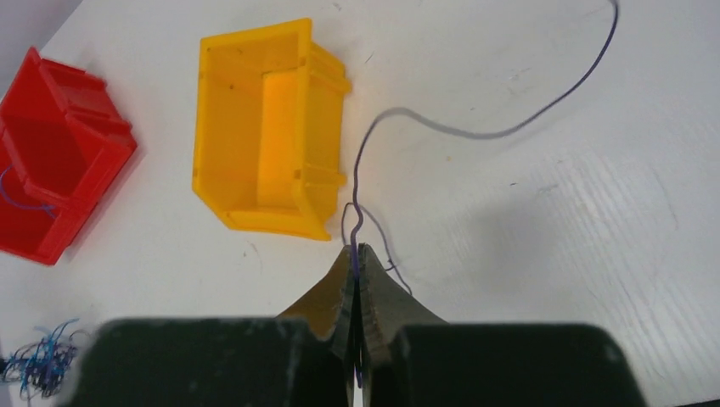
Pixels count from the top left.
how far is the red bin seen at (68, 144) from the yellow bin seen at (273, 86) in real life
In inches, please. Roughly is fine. 15 inches
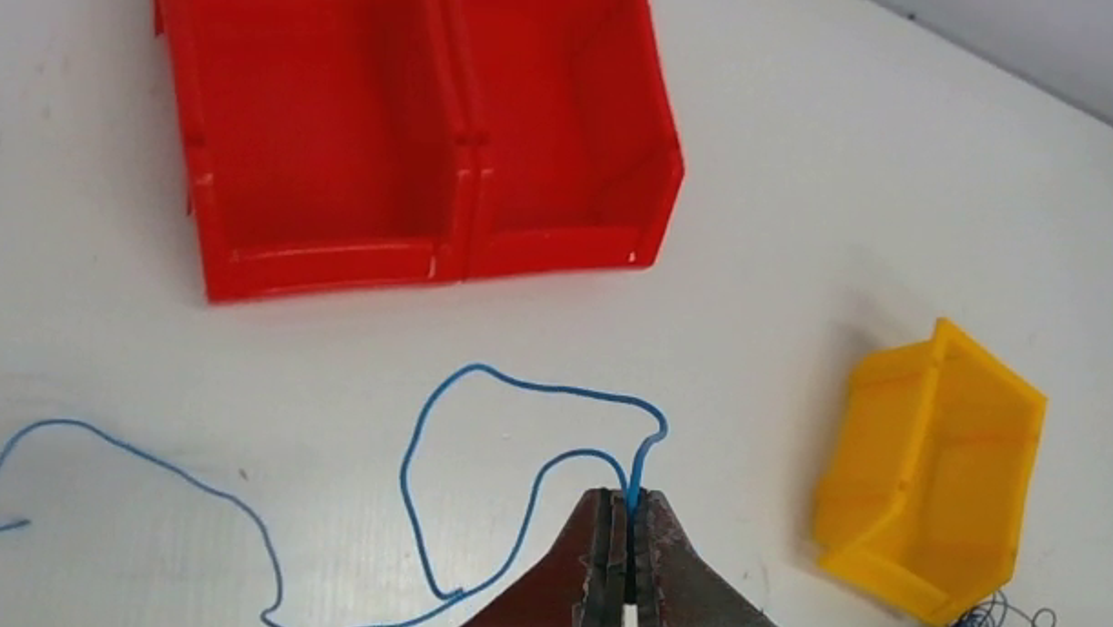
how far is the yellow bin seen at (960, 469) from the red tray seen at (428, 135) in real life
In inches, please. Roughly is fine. 17 inches
